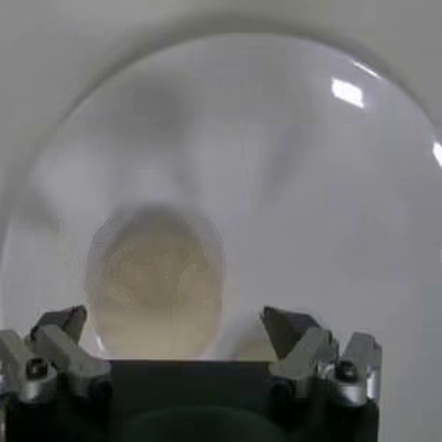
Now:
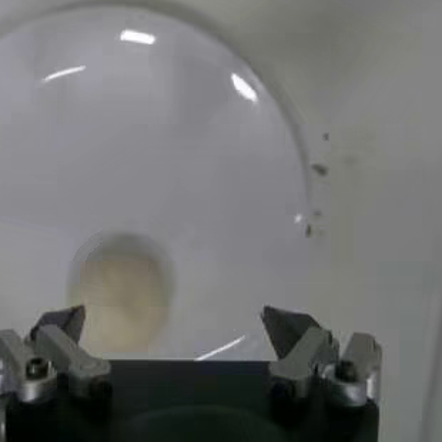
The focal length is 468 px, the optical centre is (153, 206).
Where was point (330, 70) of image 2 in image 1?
out of view
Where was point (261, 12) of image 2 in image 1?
[368, 3]
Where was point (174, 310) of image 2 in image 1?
hidden
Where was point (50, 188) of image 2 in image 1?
[164, 278]
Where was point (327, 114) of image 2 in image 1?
out of view
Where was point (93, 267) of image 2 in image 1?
hidden
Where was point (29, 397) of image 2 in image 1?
on the gripper
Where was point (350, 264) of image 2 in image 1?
out of view
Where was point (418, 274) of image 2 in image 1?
out of view
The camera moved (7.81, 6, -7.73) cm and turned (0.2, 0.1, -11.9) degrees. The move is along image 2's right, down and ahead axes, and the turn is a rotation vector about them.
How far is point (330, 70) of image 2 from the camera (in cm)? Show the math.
In image 1: out of view, so can't triangulate
Estimated depth: about 40.1 cm
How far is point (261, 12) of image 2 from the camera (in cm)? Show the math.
In image 1: (368, 3)
Lens distortion: small
With the camera's turn undone = (368, 3) rotated by (-0.2, -0.1, 11.9) degrees = (404, 54)
Shift in x = 404 - 261 = 143 px
Pixels from centre = 404 - 153 = 251 px
Depth = (focal length * move right - pixels from centre * move ahead) / shift = (468 * 7.81 - 251 * (-7.73)) / 143 = (3655.08 - (-1940.23)) / 143 = 5595.31 / 143 = 39.1 cm
